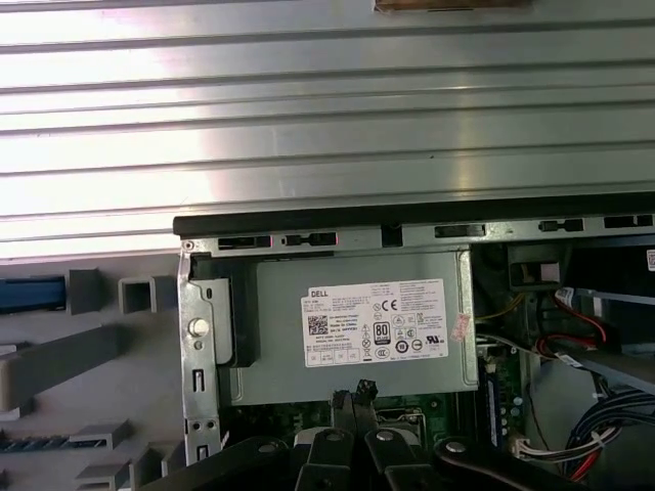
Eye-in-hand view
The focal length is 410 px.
Camera-to-grey power-supply box at pixel (359, 331) range, in centimetres? 21.7 centimetres.
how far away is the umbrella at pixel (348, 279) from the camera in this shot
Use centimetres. I can't find the umbrella in this picture.
Would you say point (613, 246) lies more than 60 centimetres from where the camera is? No.
